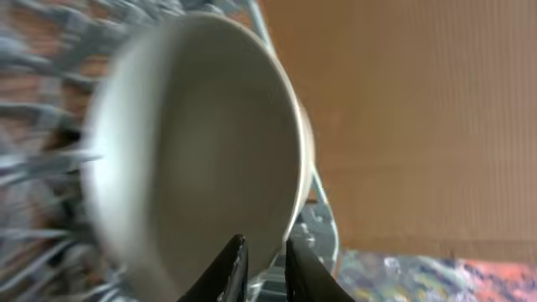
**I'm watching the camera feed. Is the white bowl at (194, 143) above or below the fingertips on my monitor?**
In the image, the white bowl at (194, 143) is above the fingertips.

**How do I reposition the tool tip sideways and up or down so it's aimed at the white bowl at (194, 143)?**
I'd say 1.8 inches left and 0.2 inches up.

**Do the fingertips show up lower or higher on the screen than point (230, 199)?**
In the camera image, the fingertips appear lower than point (230, 199).

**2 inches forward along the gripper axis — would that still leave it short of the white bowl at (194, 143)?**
Yes

